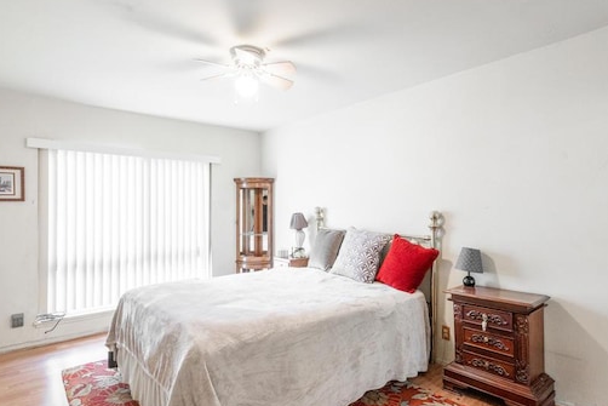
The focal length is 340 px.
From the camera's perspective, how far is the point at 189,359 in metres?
1.68

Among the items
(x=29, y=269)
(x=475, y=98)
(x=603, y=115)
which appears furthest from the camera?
(x=29, y=269)

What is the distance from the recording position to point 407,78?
3.05 metres

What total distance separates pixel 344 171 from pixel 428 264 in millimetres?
1531

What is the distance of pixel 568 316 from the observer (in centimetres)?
226

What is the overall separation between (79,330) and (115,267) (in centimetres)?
75

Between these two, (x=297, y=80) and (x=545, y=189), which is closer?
(x=545, y=189)

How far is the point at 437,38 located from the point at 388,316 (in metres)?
2.00

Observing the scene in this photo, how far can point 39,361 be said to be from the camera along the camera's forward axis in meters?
3.19

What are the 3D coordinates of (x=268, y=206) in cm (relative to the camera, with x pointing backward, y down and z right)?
(-496, 6, -51)

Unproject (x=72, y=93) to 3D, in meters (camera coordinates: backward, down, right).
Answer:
(-3.55, -1.09, -2.33)

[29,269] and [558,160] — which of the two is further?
[29,269]

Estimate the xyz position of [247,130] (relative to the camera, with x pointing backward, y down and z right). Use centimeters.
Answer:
(-519, -109, -83)

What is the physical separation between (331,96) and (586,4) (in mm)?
2120

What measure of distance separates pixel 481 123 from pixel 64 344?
458 centimetres

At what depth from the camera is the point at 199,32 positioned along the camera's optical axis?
2273 mm

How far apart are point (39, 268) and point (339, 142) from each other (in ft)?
11.5

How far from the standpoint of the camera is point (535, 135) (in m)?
2.45

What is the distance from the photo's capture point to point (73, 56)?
268 centimetres

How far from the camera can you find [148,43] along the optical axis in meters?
2.44

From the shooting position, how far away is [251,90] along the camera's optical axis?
2493 mm

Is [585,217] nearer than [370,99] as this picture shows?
Yes

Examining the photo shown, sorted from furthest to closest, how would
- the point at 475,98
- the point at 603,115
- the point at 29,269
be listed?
the point at 29,269
the point at 475,98
the point at 603,115
